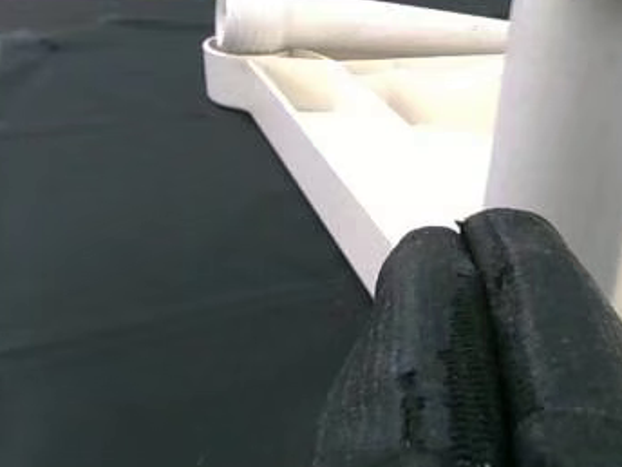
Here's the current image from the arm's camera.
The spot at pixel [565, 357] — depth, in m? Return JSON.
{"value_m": 0.063}
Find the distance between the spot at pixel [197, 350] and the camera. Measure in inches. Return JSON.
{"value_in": 9.9}
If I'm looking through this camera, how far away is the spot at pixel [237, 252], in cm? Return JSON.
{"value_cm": 30.3}
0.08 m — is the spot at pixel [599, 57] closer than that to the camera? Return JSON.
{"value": false}
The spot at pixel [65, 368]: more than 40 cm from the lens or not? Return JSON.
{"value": false}
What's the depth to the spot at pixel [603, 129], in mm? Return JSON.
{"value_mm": 146}
